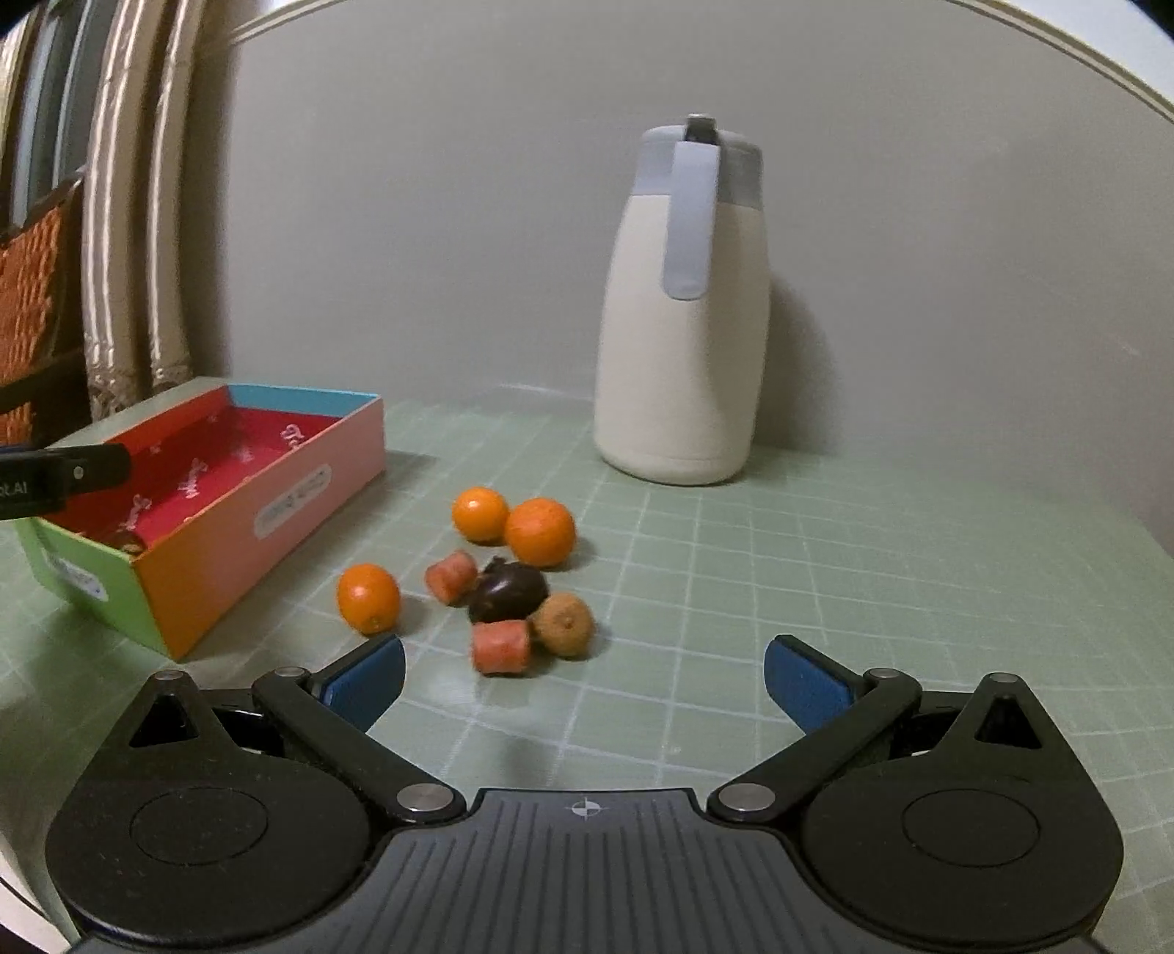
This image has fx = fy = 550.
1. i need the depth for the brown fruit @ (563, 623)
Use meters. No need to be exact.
Roughly 0.23 m.
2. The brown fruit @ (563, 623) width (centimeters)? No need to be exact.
Somewhere near 3 cm.
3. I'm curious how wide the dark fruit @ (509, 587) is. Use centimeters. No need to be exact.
3 cm or so.
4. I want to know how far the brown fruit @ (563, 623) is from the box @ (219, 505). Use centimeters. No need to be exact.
Close to 17 cm.
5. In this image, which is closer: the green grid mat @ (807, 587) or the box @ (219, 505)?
Going with the box.
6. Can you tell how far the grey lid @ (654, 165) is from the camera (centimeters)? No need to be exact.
33 cm or so.
